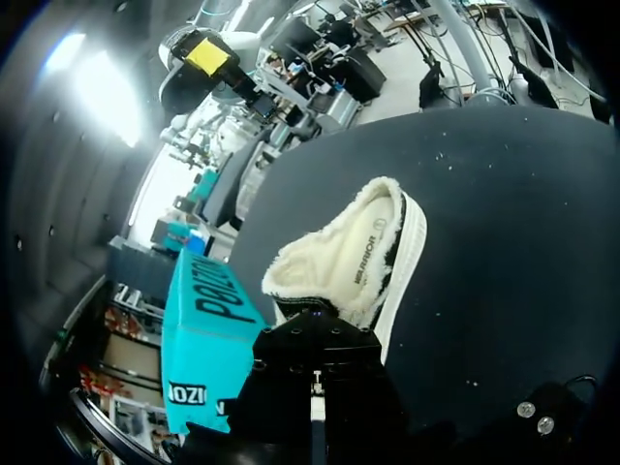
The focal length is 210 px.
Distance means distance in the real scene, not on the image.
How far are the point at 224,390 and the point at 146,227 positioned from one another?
5096 millimetres

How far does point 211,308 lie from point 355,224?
24.4 centimetres

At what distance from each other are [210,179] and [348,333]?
9.235ft

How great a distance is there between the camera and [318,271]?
0.169 m

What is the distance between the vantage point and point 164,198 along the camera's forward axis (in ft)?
12.357

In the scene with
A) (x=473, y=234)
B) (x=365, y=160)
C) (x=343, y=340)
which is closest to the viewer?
(x=343, y=340)

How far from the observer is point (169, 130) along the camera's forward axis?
0.944 m

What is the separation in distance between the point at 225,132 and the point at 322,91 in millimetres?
3105

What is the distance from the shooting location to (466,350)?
0.115 metres

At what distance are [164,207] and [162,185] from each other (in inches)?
20.98

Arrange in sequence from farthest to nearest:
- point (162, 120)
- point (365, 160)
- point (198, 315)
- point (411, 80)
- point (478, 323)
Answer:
point (162, 120) > point (411, 80) > point (365, 160) > point (198, 315) > point (478, 323)

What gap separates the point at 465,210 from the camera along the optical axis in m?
0.159

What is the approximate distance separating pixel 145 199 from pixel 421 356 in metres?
5.338

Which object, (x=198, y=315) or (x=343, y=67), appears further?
(x=343, y=67)

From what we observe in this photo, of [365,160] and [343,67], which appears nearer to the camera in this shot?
[365,160]

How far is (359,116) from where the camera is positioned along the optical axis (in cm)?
178.2

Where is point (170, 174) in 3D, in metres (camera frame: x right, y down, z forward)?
(-3.421, -1.489, 3.739)

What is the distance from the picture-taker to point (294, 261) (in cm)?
16.4

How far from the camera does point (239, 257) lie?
534 millimetres

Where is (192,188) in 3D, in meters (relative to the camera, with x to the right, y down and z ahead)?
(-2.953, -1.192, 4.150)

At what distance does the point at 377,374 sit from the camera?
0.209 feet

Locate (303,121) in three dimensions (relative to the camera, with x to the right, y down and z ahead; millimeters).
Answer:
(-139, -1323, 2052)

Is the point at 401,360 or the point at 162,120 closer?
the point at 401,360
